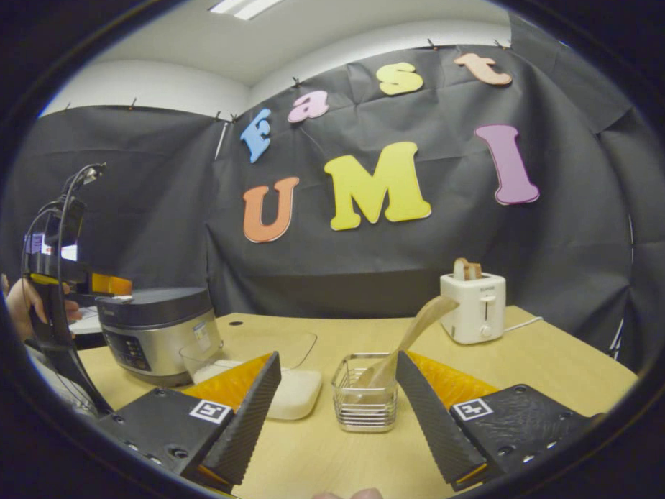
What's the camera depth reading for the spot at (250, 115)? Tell me briefly.
Answer:
It's 124.8 cm away.
Taking depth into account, what's the distance between the spot at (394, 226) and the spot at (212, 187)? Tell me briefly.
Answer:
Somewhere around 111.7 cm.
What depth would a depth sensor at the camera report for the spot at (451, 226)? Tell me briefly.
Answer:
Looks like 61.4 cm.
Is the spot at (394, 226) in excess of 40 cm from the lens? Yes or no?
Answer:
yes
distance from camera to the spot at (300, 410)? Tell me briefly.
Answer:
The spot at (300, 410) sits about 23.8 cm away.
Need depth of the spot at (320, 293) from the camera. Tell me briefly.
Answer:
I'd estimate 84.1 cm.
